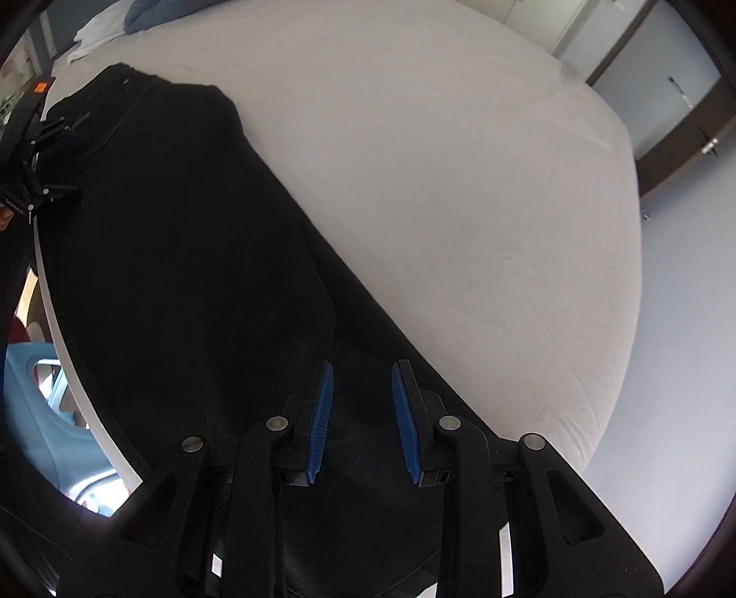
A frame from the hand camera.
Seen from the camera, point (569, 227) lies at a depth of 0.194 metres.
Measured point to point, point (586, 284) and point (553, 196) are 0.082 metres apart.
Point (598, 301) has a depth from the camera of 0.187 metres.
Going straight from point (554, 312) to point (569, 227) covers 0.078 metres.
Point (586, 284) has a depth from the camera of 0.188 metres.
Measured from the camera, point (553, 196) is 0.198 metres away.
Point (506, 205) appears at a camera distance of 0.199 metres.
